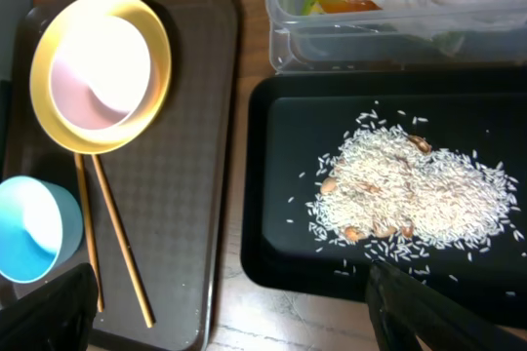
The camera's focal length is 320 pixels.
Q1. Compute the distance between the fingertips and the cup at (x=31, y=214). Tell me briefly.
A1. The gap is 39 cm.

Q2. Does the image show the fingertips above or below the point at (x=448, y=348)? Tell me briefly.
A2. The fingertips appear above the point at (x=448, y=348) in the image.

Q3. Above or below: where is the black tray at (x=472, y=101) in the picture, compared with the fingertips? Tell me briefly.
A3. In the picture, the black tray at (x=472, y=101) is above the fingertips.

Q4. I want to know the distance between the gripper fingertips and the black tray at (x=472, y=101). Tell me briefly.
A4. Something like 28 cm.

